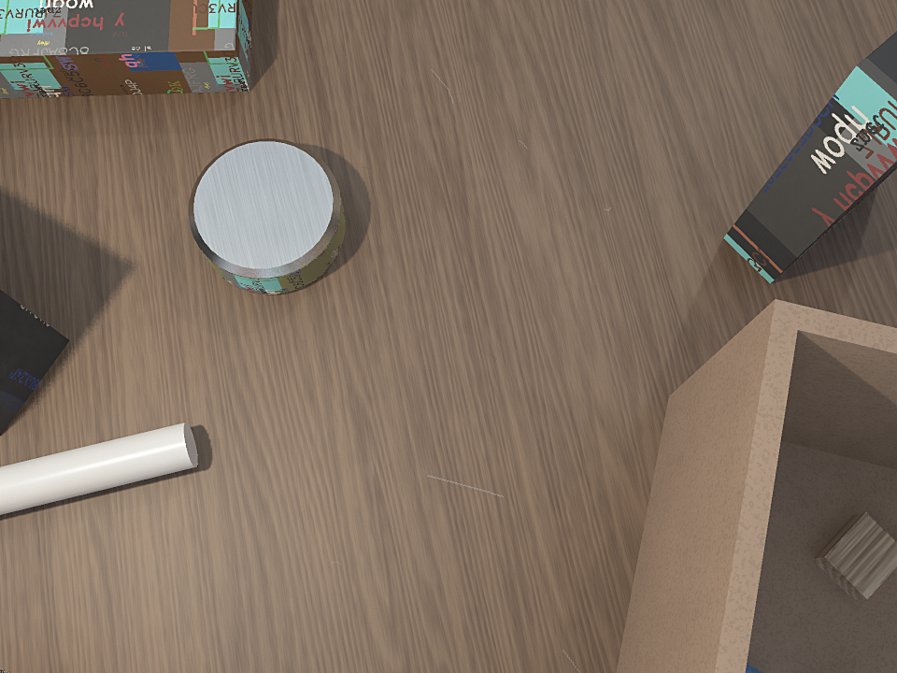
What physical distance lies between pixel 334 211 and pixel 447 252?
7.2 cm

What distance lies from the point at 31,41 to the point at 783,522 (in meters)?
0.50

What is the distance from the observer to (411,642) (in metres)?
0.48

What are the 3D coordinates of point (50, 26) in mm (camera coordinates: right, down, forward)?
(-228, -178, 529)

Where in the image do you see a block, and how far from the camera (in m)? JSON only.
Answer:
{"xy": [859, 556], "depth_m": 0.474}

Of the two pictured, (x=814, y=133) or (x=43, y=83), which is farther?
(x=43, y=83)

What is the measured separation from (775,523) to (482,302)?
20.1 centimetres

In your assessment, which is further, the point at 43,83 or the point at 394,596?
the point at 43,83

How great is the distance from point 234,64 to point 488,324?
0.699 feet

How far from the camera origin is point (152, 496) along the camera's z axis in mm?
499

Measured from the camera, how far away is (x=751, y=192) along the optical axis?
1.820 feet

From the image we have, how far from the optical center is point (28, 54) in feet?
1.72

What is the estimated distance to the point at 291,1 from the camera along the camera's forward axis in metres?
0.59

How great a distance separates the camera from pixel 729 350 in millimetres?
408

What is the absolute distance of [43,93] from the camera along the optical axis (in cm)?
56.2

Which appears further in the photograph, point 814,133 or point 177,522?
point 177,522

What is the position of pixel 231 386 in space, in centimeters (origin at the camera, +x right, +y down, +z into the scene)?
(-12.2, 2.8, 51.7)

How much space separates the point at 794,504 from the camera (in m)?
0.50
